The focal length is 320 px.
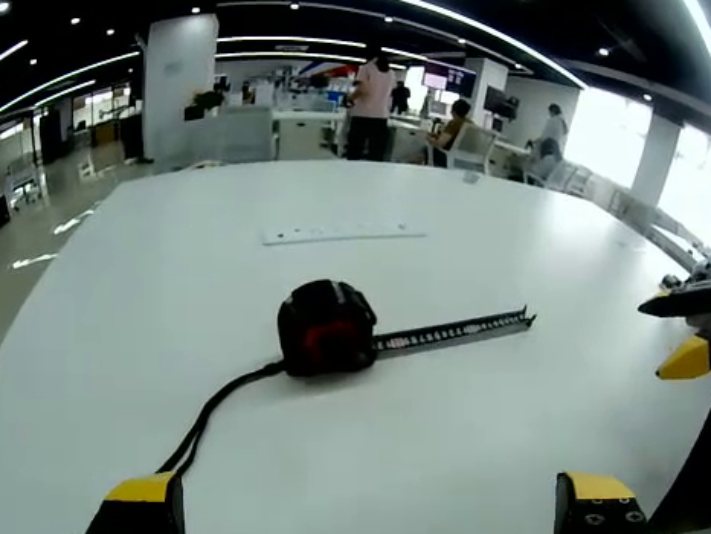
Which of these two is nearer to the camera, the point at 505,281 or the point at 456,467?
the point at 456,467

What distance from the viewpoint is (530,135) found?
529.7 cm

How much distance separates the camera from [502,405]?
0.895 ft

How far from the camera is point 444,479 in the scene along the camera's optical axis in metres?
0.20

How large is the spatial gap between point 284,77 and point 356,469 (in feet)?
21.93

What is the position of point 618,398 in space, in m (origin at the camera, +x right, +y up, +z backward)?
(0.331, -0.152, -0.281)

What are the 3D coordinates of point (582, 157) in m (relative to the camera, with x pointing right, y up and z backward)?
(3.921, 2.157, -4.532)

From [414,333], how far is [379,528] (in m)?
0.21

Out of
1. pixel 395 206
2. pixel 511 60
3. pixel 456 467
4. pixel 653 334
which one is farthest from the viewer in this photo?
pixel 511 60

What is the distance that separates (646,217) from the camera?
3347mm

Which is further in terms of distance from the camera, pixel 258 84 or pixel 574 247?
pixel 258 84

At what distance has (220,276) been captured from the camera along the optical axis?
41.4 centimetres

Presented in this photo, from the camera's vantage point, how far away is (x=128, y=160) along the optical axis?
158.16 inches

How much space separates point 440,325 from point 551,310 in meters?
0.23

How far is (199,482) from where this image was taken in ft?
0.60

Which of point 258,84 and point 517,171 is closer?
point 517,171

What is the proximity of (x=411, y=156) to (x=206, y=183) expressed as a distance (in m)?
3.24

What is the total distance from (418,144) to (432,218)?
10.665 feet

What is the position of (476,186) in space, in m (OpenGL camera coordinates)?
(0.416, 0.294, -1.061)

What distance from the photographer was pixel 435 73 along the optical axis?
354.5 cm

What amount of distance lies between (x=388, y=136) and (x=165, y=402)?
3178 millimetres

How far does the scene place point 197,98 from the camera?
3195mm

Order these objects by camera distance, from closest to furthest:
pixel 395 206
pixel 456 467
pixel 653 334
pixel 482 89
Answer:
pixel 456 467 → pixel 653 334 → pixel 395 206 → pixel 482 89
